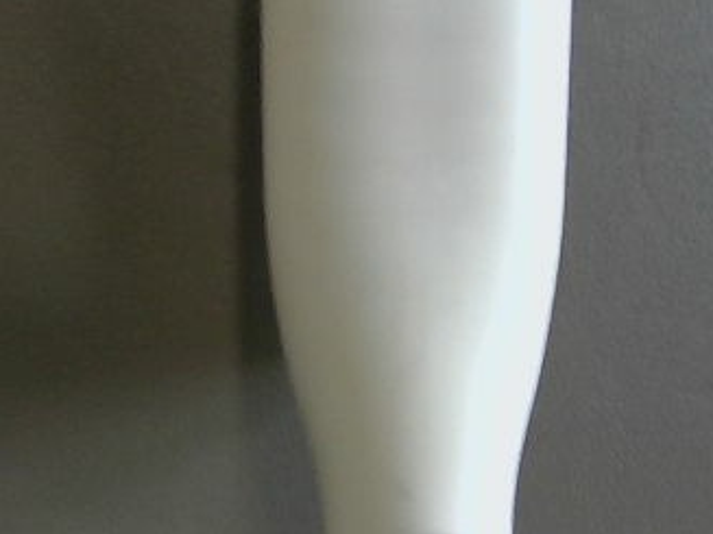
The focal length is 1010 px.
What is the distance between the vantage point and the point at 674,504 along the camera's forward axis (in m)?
0.202

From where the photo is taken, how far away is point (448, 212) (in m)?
0.108

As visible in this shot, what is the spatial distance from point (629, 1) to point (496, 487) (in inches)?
4.54

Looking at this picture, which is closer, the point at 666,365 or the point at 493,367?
the point at 493,367

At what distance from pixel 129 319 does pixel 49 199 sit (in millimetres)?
28

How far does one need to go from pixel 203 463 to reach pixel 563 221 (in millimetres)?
83

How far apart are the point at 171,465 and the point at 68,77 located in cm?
7.7

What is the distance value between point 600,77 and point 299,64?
0.318 ft

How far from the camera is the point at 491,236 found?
0.109m

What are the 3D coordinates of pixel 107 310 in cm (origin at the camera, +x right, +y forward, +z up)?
(-4.8, 19.2, -0.8)

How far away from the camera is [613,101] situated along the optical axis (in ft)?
0.632

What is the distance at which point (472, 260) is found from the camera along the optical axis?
0.109m

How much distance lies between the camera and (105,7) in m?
0.186

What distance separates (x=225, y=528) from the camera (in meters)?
0.197

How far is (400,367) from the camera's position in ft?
0.353

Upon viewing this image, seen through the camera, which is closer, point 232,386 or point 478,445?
point 478,445

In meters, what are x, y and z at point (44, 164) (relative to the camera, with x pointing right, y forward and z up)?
(-0.059, 0.188, 0.019)

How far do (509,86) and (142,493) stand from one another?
0.121 m

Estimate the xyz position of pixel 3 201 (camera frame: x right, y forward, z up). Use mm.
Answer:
(-67, 189, 12)

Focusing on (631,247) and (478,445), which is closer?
(478,445)

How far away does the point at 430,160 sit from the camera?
108 millimetres
